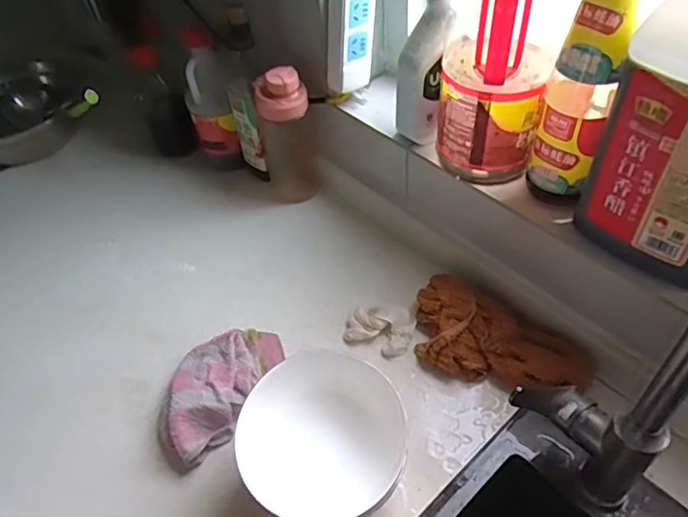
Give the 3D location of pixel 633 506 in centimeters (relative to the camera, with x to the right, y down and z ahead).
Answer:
(27.6, 23.6, 52.1)

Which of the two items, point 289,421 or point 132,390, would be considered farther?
point 132,390

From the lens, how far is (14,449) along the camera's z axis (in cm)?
60.1

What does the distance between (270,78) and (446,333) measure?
0.381m

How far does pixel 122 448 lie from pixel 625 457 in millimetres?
495

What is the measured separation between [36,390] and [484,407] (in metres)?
0.519

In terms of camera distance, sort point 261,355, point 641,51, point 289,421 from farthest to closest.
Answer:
point 261,355, point 289,421, point 641,51

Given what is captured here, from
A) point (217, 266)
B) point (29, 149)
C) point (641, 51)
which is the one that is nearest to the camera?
point (641, 51)

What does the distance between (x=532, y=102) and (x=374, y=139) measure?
0.278m

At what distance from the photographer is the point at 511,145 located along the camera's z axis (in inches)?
22.69

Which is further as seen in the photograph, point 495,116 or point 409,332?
point 409,332

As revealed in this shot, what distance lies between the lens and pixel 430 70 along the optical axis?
0.596 meters

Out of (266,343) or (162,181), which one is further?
(162,181)

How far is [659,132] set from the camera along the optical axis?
0.430 meters

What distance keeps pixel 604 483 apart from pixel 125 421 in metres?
0.494

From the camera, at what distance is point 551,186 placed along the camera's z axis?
1.881 ft

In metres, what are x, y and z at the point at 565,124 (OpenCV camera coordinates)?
(0.211, -0.128, 0.518)

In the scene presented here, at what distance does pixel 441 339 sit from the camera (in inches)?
23.89

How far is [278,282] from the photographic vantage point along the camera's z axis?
2.435ft

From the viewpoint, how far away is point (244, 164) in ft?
2.830

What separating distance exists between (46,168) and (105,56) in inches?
9.37

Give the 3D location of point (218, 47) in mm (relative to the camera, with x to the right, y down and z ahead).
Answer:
(-183, -307, 795)

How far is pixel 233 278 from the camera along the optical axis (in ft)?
2.424
